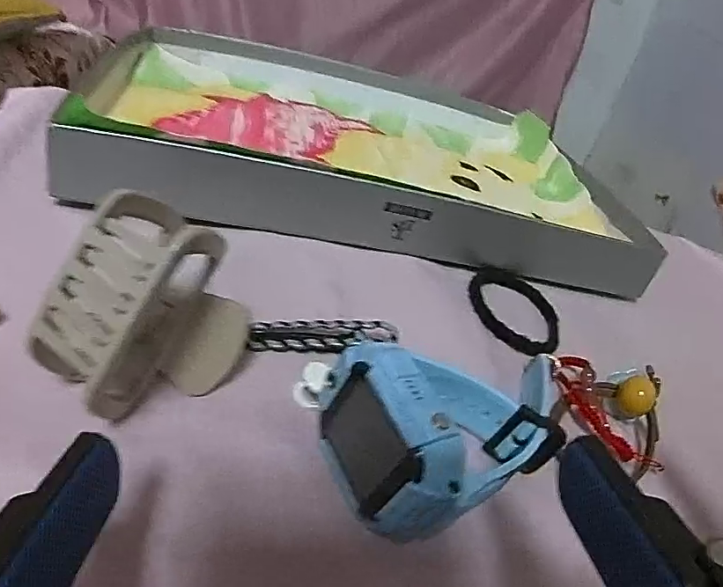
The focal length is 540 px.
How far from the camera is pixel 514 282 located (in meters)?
0.278

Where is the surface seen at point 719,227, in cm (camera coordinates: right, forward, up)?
(84.1, 106.7, 15.1)

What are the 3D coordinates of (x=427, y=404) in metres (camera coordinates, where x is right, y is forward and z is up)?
(0.017, 0.138, -0.029)

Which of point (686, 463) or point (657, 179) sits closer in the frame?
point (686, 463)

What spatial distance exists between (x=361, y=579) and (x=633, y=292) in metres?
0.259

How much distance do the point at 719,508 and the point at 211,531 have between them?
0.712ft

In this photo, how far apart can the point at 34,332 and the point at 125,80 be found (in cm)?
26.9

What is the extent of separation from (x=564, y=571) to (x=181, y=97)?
35.3cm

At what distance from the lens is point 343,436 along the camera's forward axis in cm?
15.2

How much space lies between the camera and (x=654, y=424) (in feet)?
0.697

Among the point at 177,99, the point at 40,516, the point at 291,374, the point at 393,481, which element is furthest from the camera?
the point at 177,99

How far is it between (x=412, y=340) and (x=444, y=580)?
103mm

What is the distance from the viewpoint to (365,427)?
0.473ft

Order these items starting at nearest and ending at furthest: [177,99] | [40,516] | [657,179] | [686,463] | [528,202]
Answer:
[40,516] < [686,463] < [177,99] < [528,202] < [657,179]

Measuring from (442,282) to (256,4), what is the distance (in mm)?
1202

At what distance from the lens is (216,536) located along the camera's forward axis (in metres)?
0.130

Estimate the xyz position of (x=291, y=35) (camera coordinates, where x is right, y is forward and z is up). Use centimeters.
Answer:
(-17.2, 124.5, 64.7)

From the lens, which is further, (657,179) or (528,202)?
(657,179)

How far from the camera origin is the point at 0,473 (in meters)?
0.117

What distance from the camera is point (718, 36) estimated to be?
1065mm

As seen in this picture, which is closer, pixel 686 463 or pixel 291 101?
pixel 686 463

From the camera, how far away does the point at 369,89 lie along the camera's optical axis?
45.0cm

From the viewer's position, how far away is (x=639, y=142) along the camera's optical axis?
135.9cm
